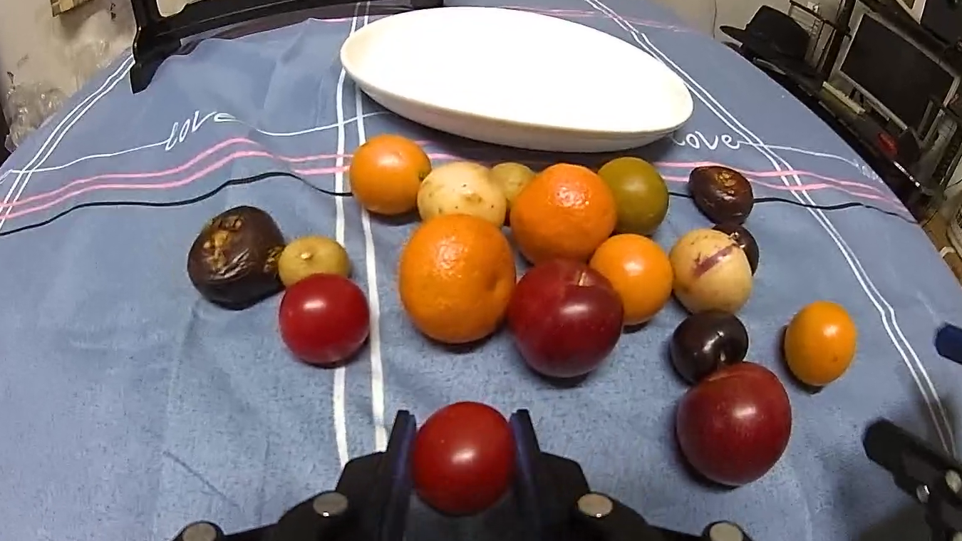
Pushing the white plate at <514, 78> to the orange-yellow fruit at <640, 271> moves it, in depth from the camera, closer
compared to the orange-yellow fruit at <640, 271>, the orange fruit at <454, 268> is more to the left in this shot.
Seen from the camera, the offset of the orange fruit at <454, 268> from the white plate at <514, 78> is 43 mm to the left, 164 mm down and 162 mm back.
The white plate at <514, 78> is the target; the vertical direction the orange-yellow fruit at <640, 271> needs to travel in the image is up.
